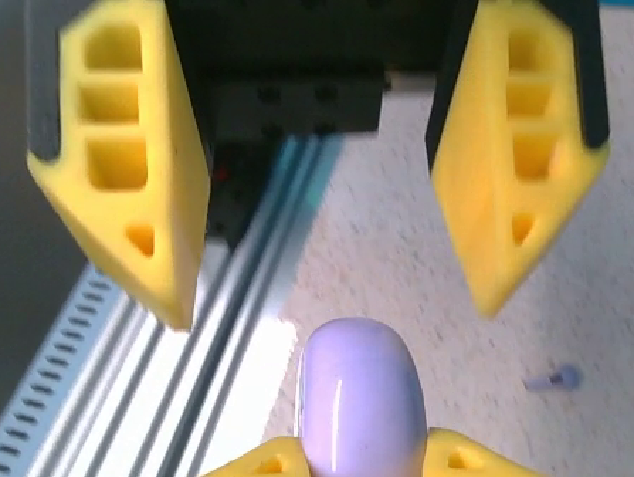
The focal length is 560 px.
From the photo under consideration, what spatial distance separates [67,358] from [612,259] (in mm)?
405

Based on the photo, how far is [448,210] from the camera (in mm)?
140

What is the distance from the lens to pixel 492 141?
0.352 ft

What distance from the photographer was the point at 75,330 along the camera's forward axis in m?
0.431

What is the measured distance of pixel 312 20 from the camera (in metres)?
0.142

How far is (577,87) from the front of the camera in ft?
0.356

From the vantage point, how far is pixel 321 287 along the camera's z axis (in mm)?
416

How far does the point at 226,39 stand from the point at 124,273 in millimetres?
72

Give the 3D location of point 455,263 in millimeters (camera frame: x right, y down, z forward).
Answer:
(103, 18, 406)

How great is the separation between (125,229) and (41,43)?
0.040m

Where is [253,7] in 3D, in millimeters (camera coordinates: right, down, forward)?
(-15, -56, 139)

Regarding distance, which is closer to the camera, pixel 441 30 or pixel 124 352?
pixel 441 30

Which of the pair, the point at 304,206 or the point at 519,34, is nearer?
the point at 519,34

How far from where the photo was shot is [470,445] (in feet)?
0.269

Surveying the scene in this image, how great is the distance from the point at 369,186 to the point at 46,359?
281 mm

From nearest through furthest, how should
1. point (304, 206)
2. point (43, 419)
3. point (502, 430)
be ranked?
point (502, 430)
point (43, 419)
point (304, 206)

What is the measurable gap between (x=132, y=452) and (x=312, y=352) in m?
0.328

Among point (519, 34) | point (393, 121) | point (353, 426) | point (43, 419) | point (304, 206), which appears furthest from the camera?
point (393, 121)

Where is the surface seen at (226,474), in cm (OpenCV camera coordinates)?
(-1.2, 3.3, 7.6)

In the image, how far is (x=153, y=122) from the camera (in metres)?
0.107

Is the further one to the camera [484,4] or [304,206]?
[304,206]

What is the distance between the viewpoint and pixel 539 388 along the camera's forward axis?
0.344 metres

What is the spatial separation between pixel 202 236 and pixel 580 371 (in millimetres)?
301
